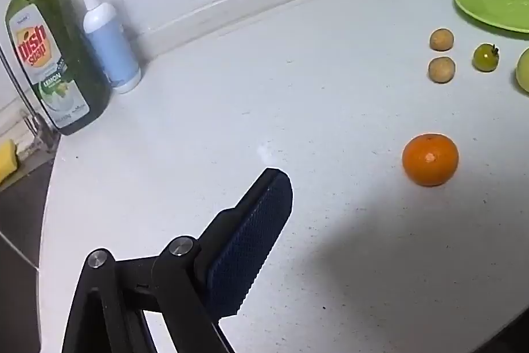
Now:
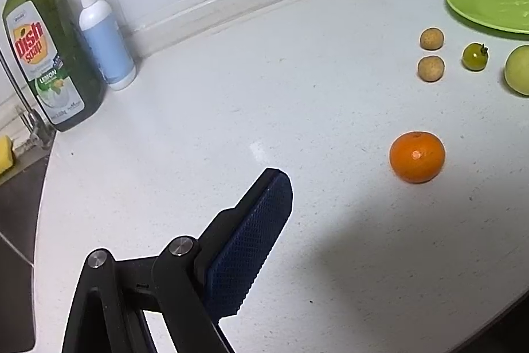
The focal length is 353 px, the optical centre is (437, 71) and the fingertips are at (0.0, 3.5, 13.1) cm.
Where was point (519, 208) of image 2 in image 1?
out of view
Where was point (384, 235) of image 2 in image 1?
[396, 239]
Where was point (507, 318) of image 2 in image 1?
[521, 322]
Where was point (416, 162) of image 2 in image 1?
[429, 164]
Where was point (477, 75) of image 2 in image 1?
[488, 76]
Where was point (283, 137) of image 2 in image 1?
[293, 140]
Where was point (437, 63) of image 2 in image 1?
[448, 65]
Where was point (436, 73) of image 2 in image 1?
[447, 74]
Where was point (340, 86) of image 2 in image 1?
[349, 88]
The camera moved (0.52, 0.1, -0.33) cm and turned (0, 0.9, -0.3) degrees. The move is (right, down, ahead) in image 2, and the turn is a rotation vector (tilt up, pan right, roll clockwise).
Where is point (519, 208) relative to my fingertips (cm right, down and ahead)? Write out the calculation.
Same point in image 1: out of view, so can't triangulate
Estimated depth ≈ 24.8 cm
Right of the camera ≈ 6.2 cm
Down from the camera ≈ 10.3 cm
Offset = (right, down, depth) - fingertips = (6.2, 10.3, 24.8) - (0.0, 3.5, 13.1) = (6.2, 6.8, 11.7) cm
Between the fingers? no
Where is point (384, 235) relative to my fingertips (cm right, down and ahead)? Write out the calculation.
Same point in image 1: (396, 239)
Lens distortion: too large to triangulate
Estimated depth ≈ 23.2 cm
Right of the camera ≈ -3.8 cm
Down from the camera ≈ 11.7 cm
Offset = (right, down, depth) - fingertips = (-3.8, 11.7, 23.2) - (0.0, 3.5, 13.1) = (-3.8, 8.2, 10.1) cm
Between the fingers? no
